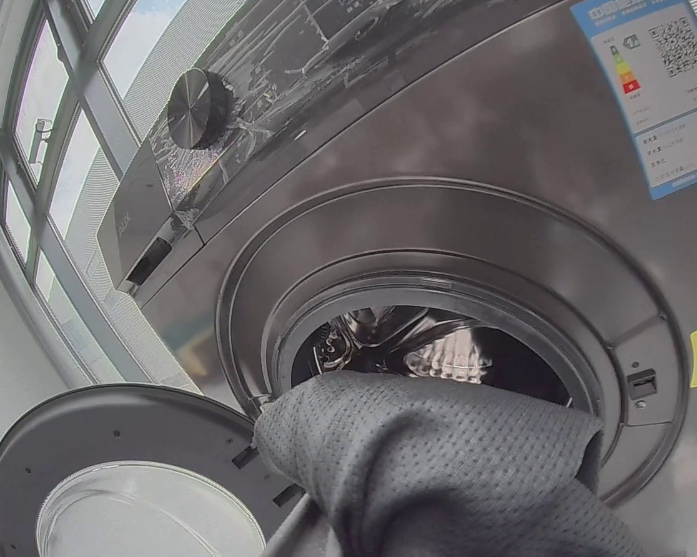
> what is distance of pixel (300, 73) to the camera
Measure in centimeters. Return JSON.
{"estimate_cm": 17.5}
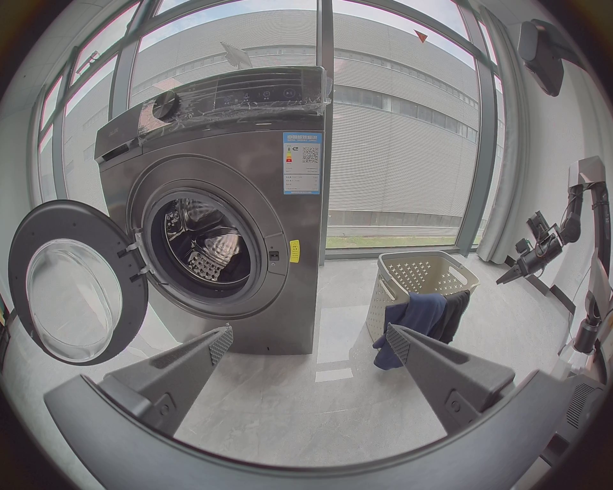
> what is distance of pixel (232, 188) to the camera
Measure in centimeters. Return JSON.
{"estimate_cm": 29.5}
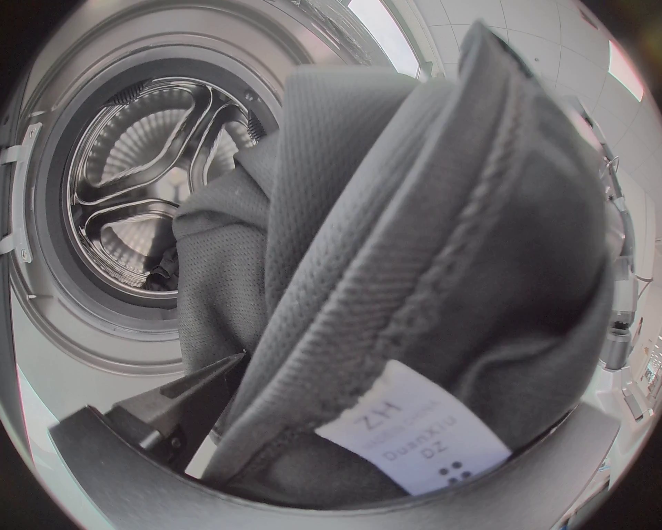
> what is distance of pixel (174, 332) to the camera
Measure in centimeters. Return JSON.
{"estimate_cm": 17.1}
